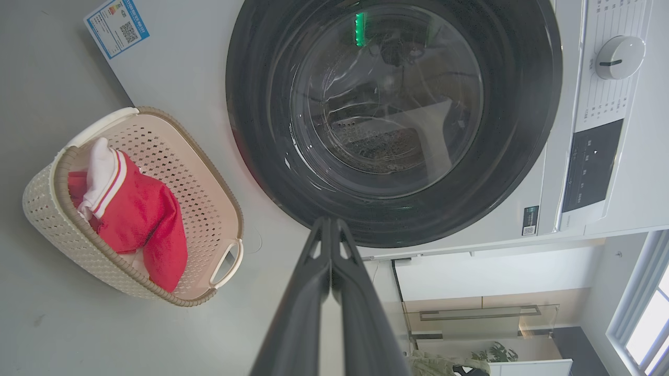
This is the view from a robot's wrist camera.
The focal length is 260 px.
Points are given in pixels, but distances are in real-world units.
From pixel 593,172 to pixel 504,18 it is 25.7 centimetres.
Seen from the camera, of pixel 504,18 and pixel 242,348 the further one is pixel 242,348.
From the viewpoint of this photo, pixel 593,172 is 35.9 centimetres away.
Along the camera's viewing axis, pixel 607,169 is 35.7 centimetres out.
